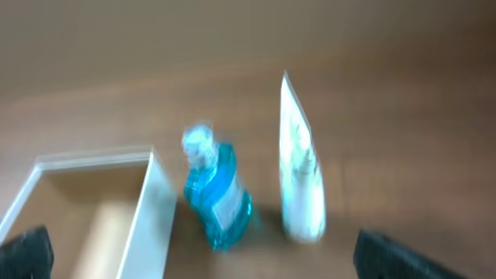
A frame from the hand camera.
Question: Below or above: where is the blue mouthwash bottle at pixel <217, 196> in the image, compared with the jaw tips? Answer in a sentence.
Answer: In the image, the blue mouthwash bottle at pixel <217, 196> is above the jaw tips.

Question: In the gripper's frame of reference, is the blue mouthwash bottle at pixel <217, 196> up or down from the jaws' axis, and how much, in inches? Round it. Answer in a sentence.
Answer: The up/down offset of the blue mouthwash bottle at pixel <217, 196> from the tool axis, in the end effector's frame, is 5 in down.

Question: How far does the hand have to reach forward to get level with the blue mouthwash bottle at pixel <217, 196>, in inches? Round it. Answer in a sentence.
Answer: The gripper's remaining advance to be level with the blue mouthwash bottle at pixel <217, 196> is 8 in.

